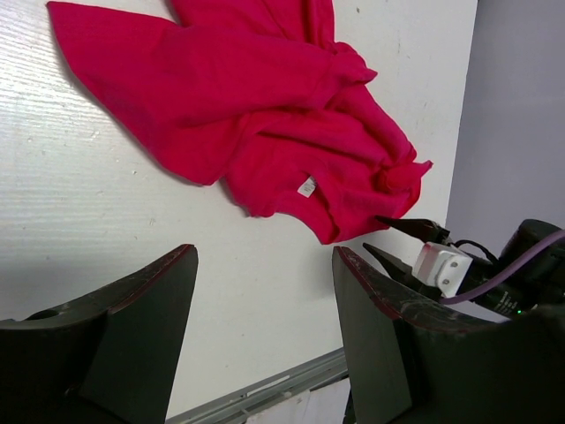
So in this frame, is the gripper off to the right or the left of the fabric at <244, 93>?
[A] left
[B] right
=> [B] right
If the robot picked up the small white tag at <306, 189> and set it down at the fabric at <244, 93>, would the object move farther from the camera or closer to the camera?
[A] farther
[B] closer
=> [B] closer
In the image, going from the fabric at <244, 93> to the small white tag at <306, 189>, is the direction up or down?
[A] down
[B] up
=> [A] down
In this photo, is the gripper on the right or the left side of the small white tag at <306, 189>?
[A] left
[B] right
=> [A] left
